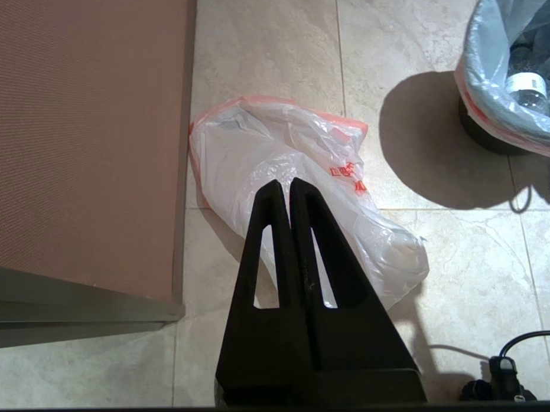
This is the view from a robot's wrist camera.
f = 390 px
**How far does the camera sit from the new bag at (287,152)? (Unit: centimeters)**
I'd say 63.7 cm.

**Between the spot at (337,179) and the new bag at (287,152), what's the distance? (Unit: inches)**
Roughly 3.7 in.

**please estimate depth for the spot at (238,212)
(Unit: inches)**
Approximately 22.4 in.

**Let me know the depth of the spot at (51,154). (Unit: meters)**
That's 0.261 m.

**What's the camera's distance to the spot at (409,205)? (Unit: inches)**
Around 28.4 in.

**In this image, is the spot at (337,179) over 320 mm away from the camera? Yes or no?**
Yes

